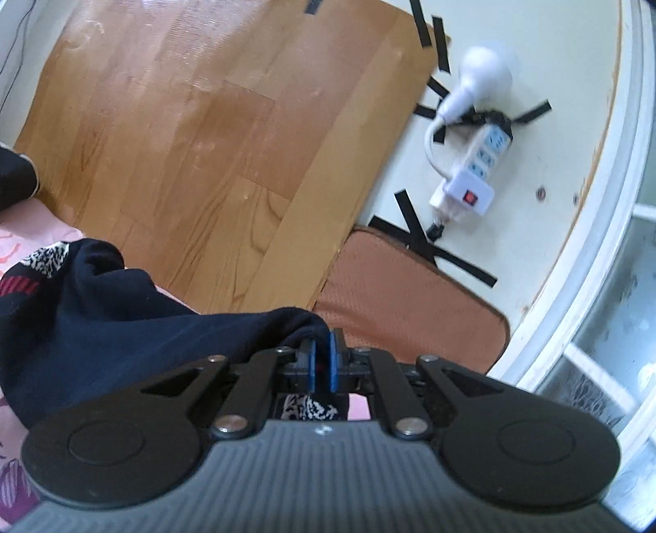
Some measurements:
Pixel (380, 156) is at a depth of 404 mm.
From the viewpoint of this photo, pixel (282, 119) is 396 mm away.
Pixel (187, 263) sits 428 mm from the camera.
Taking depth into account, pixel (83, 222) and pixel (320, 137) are 458 mm apart.
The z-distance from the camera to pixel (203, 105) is 390 mm.
